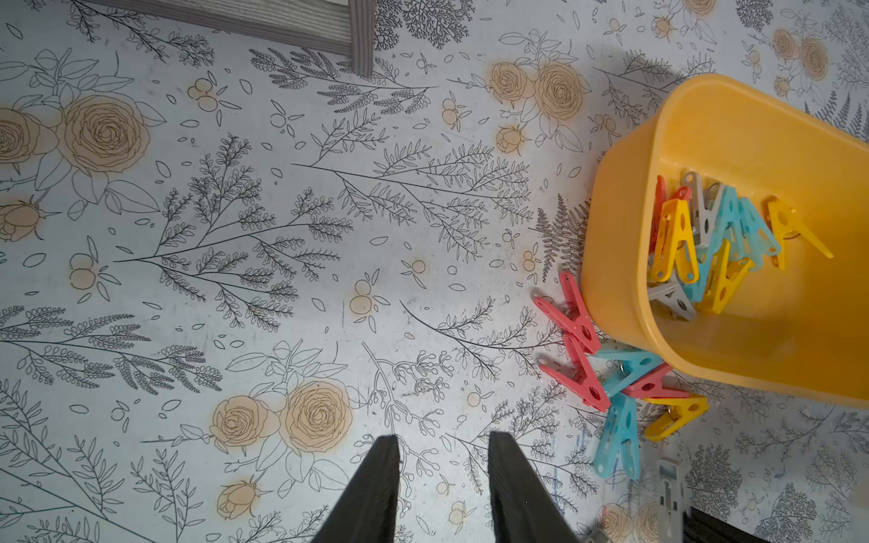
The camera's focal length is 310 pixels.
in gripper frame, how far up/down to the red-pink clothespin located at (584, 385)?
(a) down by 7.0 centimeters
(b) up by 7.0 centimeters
(a)

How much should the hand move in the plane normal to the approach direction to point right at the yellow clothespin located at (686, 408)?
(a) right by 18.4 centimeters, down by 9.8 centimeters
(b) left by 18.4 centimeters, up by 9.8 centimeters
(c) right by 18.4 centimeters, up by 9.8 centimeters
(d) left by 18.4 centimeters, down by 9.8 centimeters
(a)

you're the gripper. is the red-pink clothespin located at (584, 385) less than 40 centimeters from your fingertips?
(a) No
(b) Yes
(b)

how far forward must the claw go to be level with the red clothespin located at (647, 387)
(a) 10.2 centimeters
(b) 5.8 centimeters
(a)

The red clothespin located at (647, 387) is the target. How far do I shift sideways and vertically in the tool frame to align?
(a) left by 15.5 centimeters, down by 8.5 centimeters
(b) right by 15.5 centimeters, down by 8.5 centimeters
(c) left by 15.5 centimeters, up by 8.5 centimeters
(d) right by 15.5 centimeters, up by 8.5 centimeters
(b)

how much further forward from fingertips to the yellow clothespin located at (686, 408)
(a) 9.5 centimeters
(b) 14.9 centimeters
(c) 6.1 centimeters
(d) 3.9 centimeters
(a)

